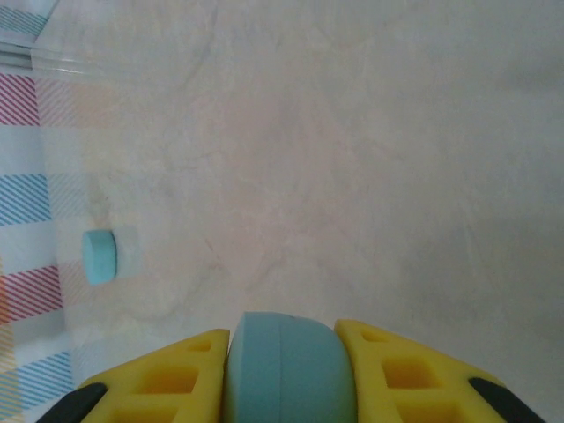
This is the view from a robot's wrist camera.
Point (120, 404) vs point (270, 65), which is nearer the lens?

point (120, 404)

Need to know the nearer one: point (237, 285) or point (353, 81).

point (353, 81)

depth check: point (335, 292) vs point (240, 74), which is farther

point (240, 74)

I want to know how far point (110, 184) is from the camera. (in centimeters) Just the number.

35.5

